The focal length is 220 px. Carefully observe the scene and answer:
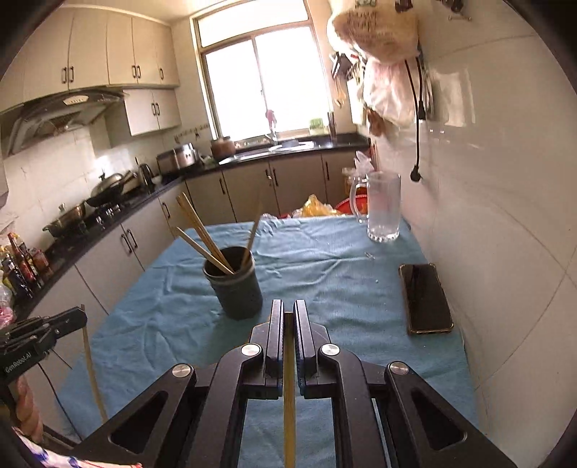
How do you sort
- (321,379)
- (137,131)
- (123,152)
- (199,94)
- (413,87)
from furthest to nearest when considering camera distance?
(199,94) → (123,152) → (137,131) → (413,87) → (321,379)

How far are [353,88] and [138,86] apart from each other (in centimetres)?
169.5

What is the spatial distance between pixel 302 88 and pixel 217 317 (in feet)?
6.71

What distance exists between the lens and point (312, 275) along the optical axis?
0.43 meters

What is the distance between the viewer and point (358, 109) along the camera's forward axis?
4.197 ft

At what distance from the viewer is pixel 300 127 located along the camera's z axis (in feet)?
6.06

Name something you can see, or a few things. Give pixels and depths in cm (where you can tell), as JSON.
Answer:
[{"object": "holder", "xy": [236, 288], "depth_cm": 32.2}, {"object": "glass mug", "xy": [382, 209]}, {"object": "black phone", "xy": [426, 298], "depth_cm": 30.5}]

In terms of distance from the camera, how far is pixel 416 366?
0.23 m

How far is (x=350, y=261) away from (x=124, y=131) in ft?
6.09

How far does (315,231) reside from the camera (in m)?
0.57

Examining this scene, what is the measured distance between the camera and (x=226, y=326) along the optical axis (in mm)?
350

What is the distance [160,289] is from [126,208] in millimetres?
1048

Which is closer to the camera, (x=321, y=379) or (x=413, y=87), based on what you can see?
(x=321, y=379)

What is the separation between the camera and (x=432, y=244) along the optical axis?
57.1cm

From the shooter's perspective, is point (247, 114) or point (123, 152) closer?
point (123, 152)

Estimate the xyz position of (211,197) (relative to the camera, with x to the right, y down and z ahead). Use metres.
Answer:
(-0.584, -0.407, 1.676)

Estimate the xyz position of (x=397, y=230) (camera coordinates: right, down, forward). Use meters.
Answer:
(0.265, -0.043, 0.474)

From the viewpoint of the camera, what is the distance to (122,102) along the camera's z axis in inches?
41.96
